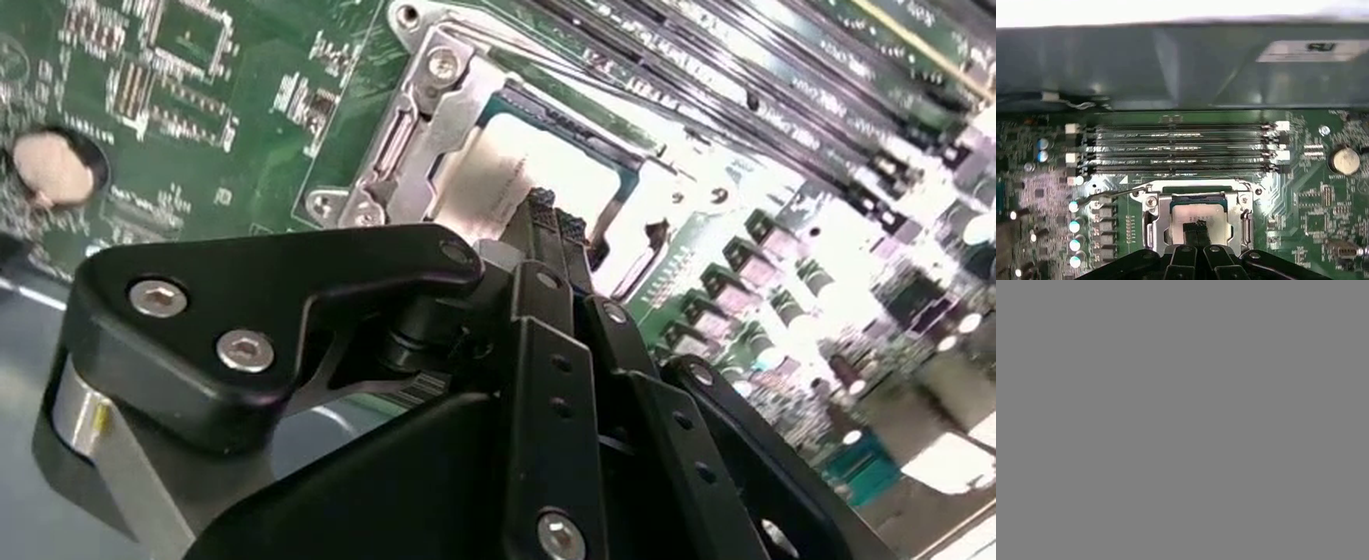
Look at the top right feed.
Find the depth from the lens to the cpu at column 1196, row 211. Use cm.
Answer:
16.9
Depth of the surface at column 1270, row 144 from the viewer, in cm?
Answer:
17.0
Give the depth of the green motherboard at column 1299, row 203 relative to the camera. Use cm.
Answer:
17.9
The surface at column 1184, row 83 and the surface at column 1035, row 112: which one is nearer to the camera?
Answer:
surface at column 1184, row 83
